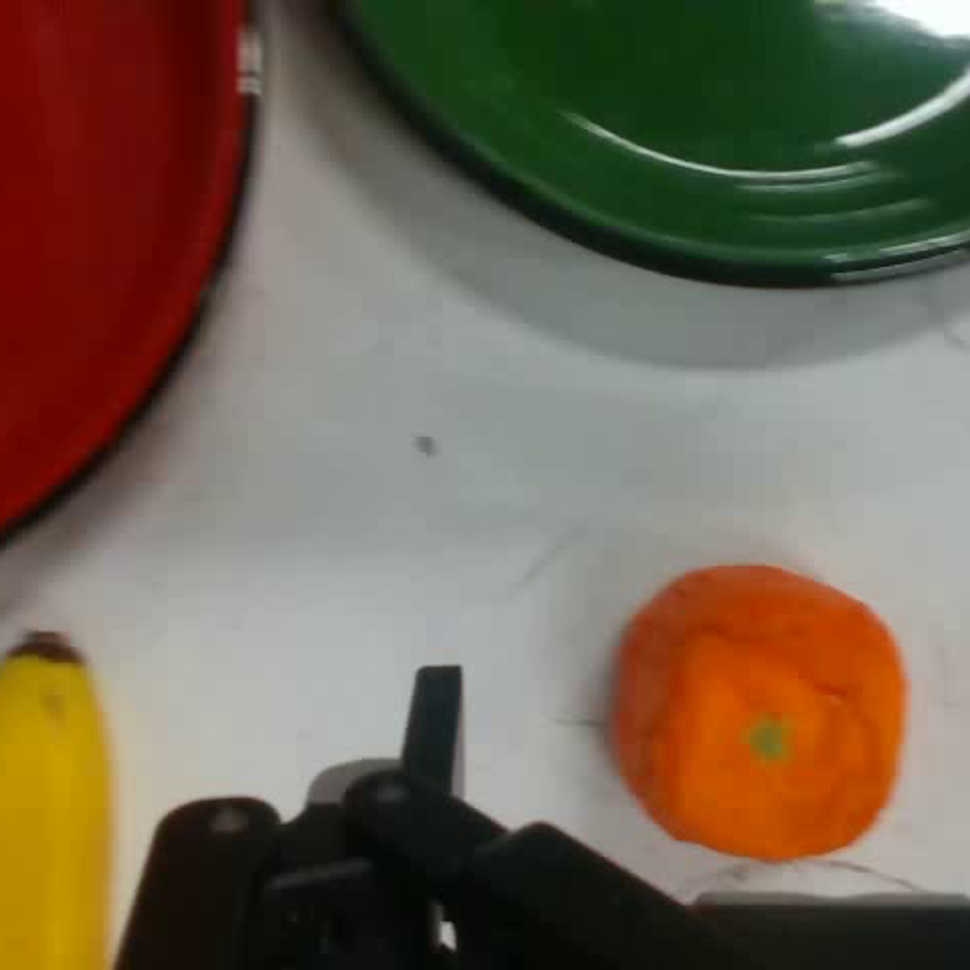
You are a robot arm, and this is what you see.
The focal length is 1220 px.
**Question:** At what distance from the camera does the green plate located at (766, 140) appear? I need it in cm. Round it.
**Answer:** 28 centimetres

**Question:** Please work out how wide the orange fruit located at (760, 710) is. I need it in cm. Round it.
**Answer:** 6 centimetres

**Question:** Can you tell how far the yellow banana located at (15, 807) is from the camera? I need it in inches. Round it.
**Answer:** 10 inches

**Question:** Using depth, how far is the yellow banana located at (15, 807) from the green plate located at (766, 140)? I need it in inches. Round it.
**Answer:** 9 inches

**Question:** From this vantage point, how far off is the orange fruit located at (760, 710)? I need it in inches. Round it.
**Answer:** 9 inches

